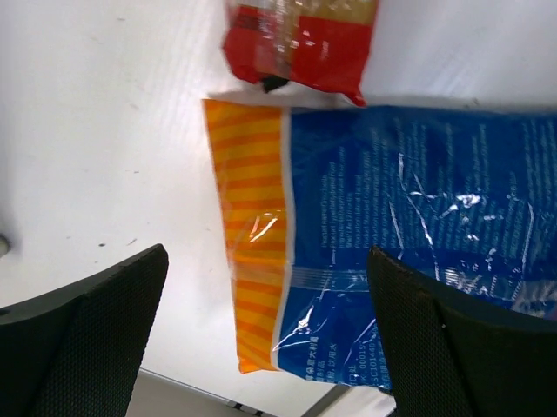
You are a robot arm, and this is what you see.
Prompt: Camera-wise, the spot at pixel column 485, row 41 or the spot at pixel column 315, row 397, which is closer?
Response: the spot at pixel column 485, row 41

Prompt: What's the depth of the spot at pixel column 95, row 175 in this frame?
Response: ~25.4 centimeters

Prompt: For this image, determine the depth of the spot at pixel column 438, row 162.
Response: ~18.0 centimeters

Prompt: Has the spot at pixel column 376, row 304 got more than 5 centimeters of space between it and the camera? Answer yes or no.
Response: yes

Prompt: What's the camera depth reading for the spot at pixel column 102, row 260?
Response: ~29.9 centimeters

